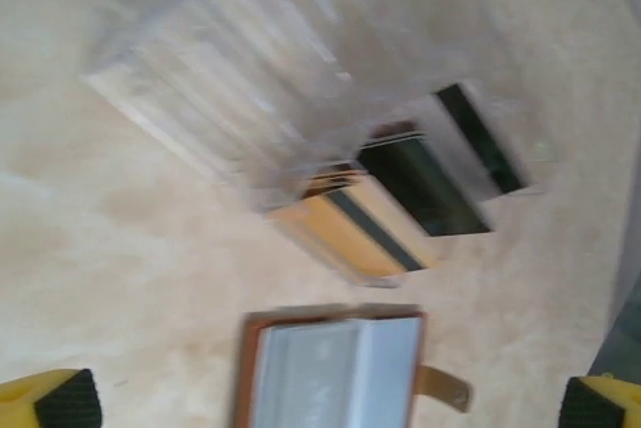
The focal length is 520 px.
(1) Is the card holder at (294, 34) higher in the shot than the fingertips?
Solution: Yes.
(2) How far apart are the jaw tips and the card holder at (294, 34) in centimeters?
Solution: 21.7 centimeters.
